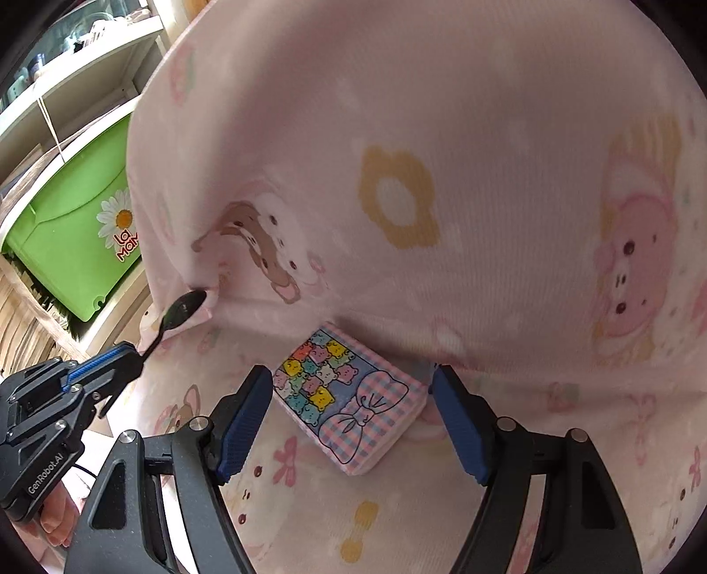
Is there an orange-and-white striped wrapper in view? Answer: No.
